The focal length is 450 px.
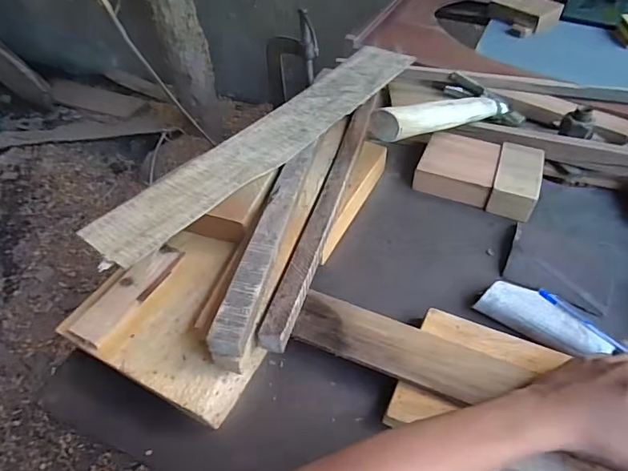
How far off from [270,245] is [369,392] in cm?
15.0

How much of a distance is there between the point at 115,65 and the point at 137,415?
1.742 metres

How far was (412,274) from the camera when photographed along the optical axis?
0.480 m

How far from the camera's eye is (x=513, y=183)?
51.8 cm

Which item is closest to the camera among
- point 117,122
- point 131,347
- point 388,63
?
point 131,347

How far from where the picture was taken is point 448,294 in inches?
18.03

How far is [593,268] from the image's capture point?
18.52 inches

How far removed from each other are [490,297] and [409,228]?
129mm

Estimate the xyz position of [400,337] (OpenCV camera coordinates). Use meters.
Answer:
(0.076, 0.090, 0.397)

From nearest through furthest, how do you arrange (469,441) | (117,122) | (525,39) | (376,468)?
(376,468), (469,441), (525,39), (117,122)

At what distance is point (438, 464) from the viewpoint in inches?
10.79

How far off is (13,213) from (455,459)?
1.595m

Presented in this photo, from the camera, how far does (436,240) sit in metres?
0.510

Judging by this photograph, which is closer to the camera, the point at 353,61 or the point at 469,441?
the point at 469,441

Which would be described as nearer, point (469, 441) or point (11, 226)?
point (469, 441)

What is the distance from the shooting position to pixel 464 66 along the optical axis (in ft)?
2.342

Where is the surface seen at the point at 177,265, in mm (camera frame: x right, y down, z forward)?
(-131, 29, 431)

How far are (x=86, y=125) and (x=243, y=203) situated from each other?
4.983 feet

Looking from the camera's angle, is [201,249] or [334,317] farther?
[201,249]

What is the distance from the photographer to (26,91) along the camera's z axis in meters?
1.742

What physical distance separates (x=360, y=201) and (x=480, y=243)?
14.3 cm

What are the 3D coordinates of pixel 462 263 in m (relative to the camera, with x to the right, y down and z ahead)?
(0.160, 0.031, 0.484)

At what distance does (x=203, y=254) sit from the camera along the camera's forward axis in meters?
0.444
